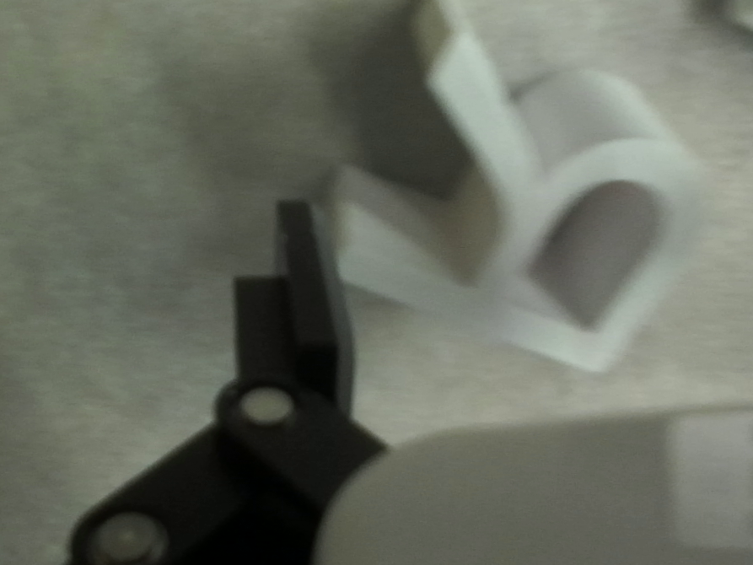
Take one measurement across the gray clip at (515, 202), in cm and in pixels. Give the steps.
Physical span ≈ 6.1 cm
Edge pixels: (458, 323), (579, 69)
Apparent span = √((579 − 458)² + (323 − 69)²) = 281 px
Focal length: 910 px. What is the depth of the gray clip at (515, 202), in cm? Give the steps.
Distance from the camera = focal length × physical span ÷ apparent span = 910 × 6.1 ÷ 281 = 19.8 cm
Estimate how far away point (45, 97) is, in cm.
20.8
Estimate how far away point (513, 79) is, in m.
0.20
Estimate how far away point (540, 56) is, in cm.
19.7
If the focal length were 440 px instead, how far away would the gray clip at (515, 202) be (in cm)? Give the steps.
Distance from the camera = focal length × physical span ÷ apparent span = 440 × 6.1 ÷ 281 = 9.6 cm
